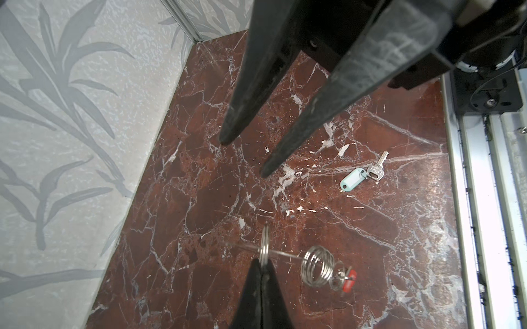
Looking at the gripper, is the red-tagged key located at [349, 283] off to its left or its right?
Looks like right.

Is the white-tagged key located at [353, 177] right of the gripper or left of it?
Easy: right.

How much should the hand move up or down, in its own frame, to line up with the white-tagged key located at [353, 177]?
The up/down offset of the white-tagged key located at [353, 177] from the tool axis, in the gripper's own frame, is 79 mm down.

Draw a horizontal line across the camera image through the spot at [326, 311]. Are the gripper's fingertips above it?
Yes.

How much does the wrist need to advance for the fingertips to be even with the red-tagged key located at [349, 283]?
About 108 mm.

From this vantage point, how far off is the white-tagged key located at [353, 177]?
The camera is 327 mm from the white-tagged key located at [353, 177].

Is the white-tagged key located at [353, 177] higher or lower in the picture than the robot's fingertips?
The white-tagged key located at [353, 177] is higher in the picture.

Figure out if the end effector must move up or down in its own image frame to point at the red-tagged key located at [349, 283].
Move the hand down.

